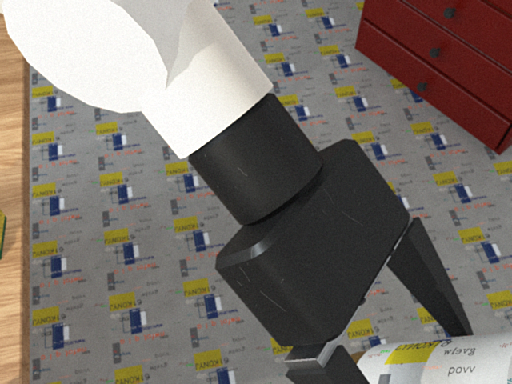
Distance, the surface at <129, 354> to the surface at <353, 228>? 1168mm
What's the depth of the surface at <339, 346> in this frame? 246mm
What is the distance between the surface at <2, 219> and the surface at <120, 93>, measured point to point? 540mm
Need to know the nearer one: the surface at <489, 174> or the surface at <353, 228>. the surface at <353, 228>
how far away is the surface at <129, 354> from the camera in this shot 1317mm
Give me the range from the camera to the surface at <487, 246>. 1474mm
